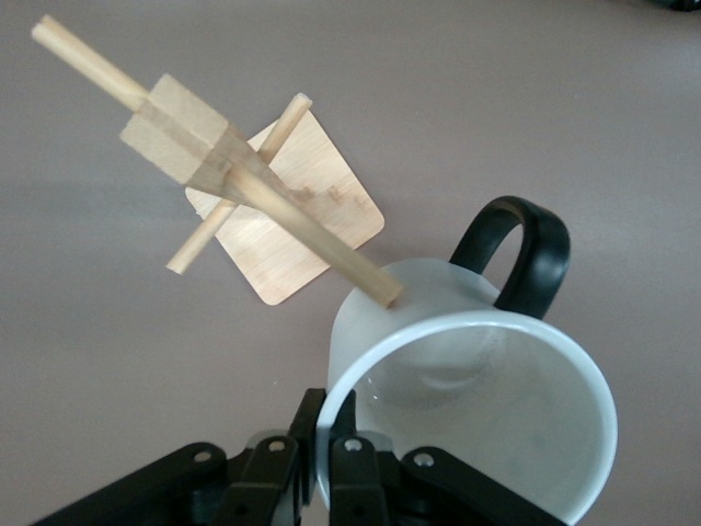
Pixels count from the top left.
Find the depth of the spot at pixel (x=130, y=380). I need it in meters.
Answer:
Approximately 0.473 meters
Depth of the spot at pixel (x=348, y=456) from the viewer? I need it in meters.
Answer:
Approximately 0.114 meters
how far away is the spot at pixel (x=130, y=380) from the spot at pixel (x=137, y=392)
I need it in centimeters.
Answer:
Approximately 1.6 centimeters
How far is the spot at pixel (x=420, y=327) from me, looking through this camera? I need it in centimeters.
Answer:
Approximately 11.9 centimeters
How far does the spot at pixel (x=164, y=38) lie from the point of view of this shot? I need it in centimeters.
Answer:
Approximately 44.9 centimeters
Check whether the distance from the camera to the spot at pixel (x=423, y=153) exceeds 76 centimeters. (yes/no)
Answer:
No
